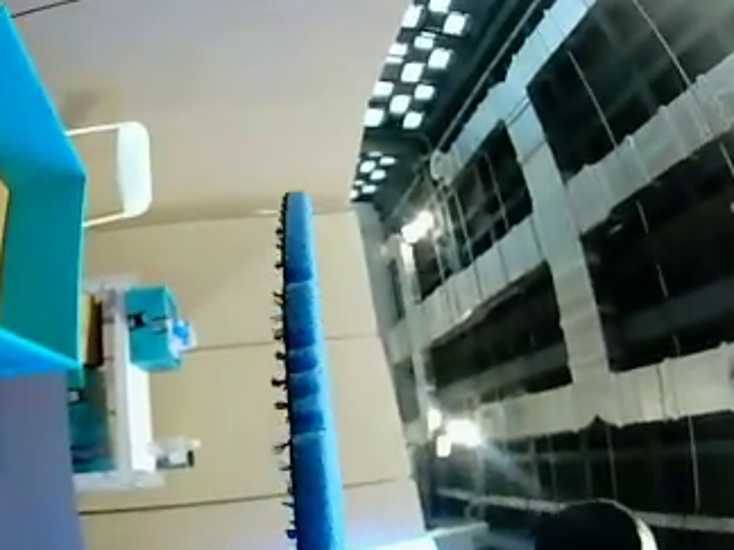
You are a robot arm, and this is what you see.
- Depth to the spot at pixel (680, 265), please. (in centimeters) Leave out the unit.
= 360.6
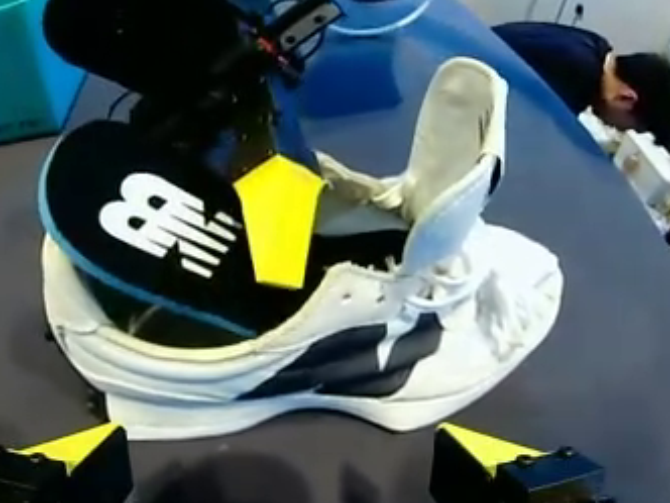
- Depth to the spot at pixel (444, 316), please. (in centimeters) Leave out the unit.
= 19.7
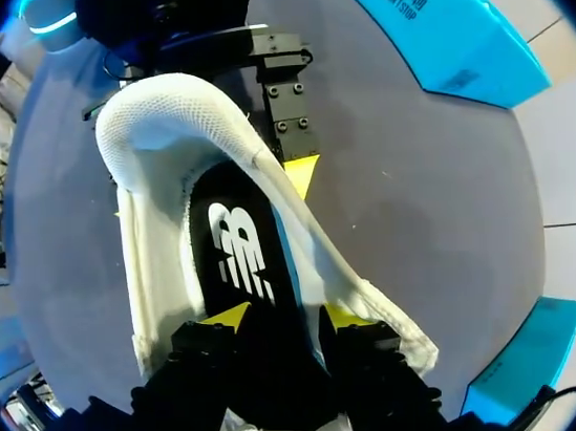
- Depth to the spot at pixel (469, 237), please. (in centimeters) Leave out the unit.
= 18.0
